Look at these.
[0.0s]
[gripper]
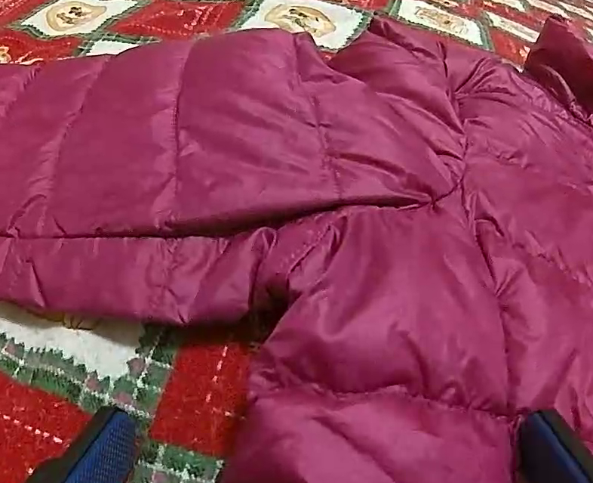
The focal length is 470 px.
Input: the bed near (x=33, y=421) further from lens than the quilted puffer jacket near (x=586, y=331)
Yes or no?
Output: no
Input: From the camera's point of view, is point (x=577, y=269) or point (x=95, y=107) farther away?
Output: point (x=95, y=107)
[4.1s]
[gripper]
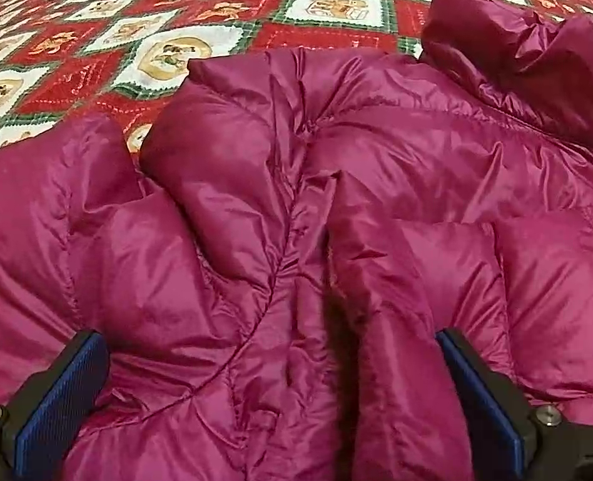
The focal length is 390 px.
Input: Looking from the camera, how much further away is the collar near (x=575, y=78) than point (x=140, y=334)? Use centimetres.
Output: 3.8
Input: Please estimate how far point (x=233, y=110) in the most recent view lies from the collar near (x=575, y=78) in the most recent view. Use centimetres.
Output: 15.2
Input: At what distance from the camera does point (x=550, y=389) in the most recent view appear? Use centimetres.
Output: 8.7
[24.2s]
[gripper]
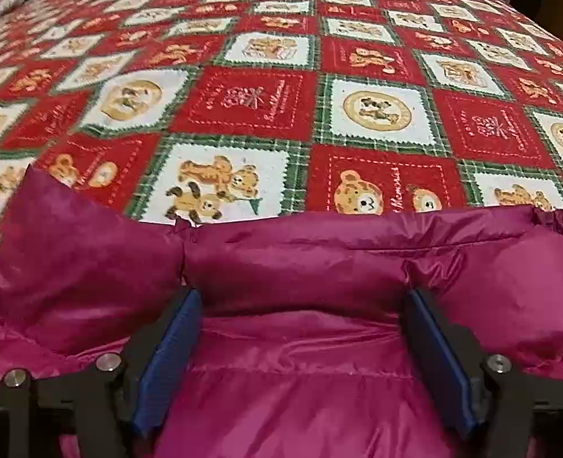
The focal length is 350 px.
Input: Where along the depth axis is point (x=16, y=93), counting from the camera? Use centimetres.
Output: 27.4
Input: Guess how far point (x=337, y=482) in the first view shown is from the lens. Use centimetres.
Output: 7.9
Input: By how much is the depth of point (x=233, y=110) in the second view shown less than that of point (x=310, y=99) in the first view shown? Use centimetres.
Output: 3.1
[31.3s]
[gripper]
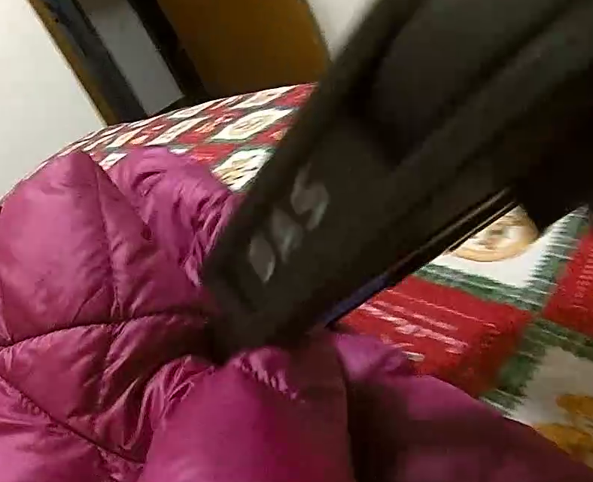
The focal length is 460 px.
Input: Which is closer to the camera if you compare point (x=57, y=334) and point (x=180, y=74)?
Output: point (x=57, y=334)
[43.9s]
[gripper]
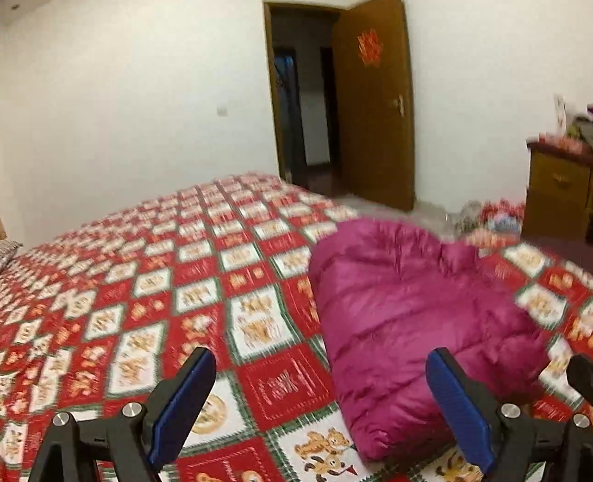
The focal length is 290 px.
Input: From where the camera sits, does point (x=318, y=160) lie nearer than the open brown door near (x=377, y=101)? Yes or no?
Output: no
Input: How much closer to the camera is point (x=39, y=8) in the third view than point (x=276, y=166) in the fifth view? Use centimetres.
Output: 178.6
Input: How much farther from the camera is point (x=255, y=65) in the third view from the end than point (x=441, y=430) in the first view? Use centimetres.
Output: 17.9
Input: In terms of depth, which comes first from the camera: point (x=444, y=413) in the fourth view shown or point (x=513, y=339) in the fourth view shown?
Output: point (x=444, y=413) in the fourth view shown
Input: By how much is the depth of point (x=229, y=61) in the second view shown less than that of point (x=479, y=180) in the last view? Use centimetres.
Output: 157.5
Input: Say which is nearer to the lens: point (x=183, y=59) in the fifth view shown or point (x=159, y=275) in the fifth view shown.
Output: point (x=159, y=275) in the fifth view shown
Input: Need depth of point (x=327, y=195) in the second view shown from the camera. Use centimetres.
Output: 12.1
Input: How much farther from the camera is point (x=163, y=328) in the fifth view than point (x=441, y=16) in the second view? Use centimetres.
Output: 21.5
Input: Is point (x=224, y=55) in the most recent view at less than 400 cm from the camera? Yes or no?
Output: yes
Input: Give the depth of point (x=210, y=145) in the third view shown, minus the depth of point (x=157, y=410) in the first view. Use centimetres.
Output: 9.0
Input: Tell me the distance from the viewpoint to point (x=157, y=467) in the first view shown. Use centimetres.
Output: 9.7
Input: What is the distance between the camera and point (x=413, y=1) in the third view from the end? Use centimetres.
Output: 45.6
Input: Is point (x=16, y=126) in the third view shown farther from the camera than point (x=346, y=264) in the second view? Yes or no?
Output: yes
